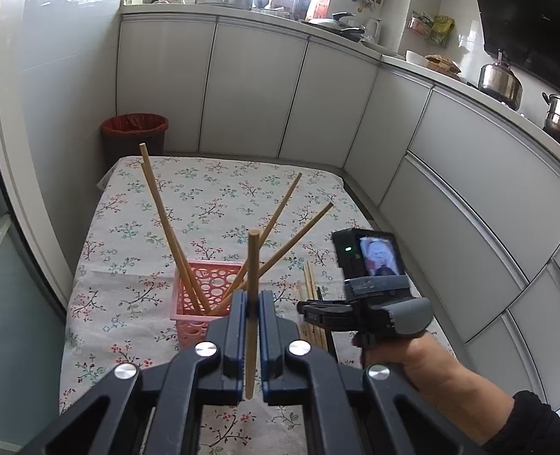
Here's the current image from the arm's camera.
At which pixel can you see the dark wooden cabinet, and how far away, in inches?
This image doesn't seem to have a dark wooden cabinet in it.

Estimate depth: the pink basket. Reply in plain English.
In this image, the depth of the pink basket is roughly 10.2 inches.

I'd like the distance from the camera to the floral tabletop at pixel (220,191). Reply in plain English.
The z-distance from the camera to the floral tabletop at pixel (220,191) is 21.0 inches.

camera to the point at (344,177) distance pls
Reply in plain English.
Along the camera's viewing axis, the point at (344,177) is 53.9 inches out.

Range to the point at (296,340)? Reply in plain English.
The distance between the lens and the point at (296,340) is 3.5 inches.

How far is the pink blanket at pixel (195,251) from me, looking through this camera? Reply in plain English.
I don't see a pink blanket.

